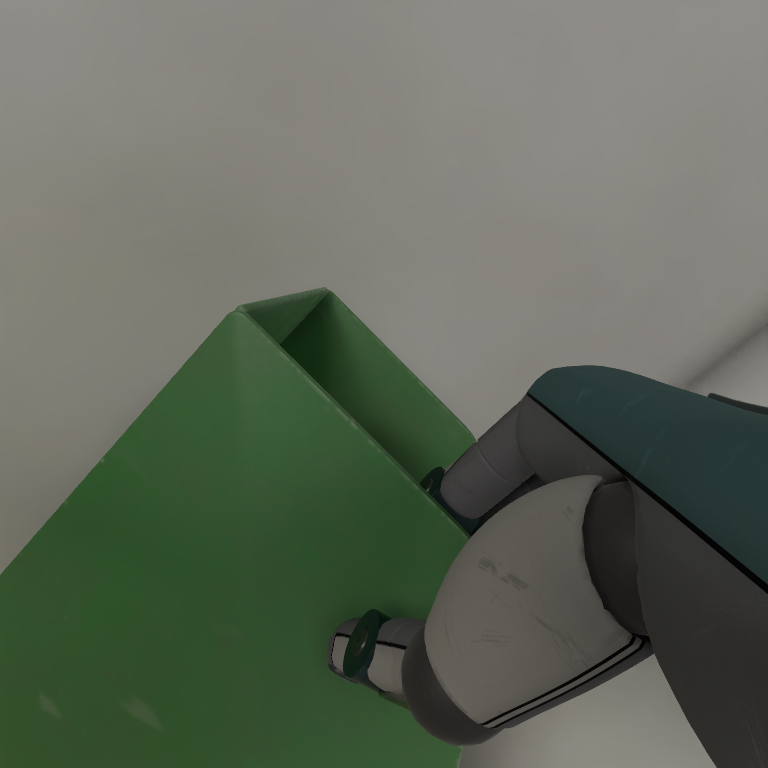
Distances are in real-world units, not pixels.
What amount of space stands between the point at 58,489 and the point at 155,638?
209 mm

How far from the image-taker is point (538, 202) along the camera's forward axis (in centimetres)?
30.3

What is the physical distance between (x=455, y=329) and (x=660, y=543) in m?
0.278

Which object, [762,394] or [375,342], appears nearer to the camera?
[375,342]

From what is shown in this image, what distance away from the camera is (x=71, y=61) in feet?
0.711

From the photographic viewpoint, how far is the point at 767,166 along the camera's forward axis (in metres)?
0.326

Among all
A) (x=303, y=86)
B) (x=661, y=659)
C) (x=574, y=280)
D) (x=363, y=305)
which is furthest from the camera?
(x=574, y=280)

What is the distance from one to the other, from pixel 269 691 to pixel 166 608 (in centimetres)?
4.1

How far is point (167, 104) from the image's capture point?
23.3cm

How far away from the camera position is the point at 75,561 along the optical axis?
0.171m

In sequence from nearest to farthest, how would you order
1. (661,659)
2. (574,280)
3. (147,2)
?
1. (661,659)
2. (147,2)
3. (574,280)

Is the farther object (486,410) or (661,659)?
(486,410)

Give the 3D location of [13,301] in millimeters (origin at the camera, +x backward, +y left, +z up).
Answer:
(-265, 179, 40)

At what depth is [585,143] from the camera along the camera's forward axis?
289mm

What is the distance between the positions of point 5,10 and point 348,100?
0.436 ft

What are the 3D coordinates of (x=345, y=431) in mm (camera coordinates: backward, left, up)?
(-147, 10, -13)

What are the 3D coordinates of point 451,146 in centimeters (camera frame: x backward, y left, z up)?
(-27.3, -3.4, 11.8)

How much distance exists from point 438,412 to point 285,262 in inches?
4.64

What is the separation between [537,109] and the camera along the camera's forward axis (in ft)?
0.894

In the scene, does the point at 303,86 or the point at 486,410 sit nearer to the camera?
the point at 303,86

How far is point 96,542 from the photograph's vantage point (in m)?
0.168

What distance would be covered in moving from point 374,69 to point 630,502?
232 mm

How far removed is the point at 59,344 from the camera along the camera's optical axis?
283 mm
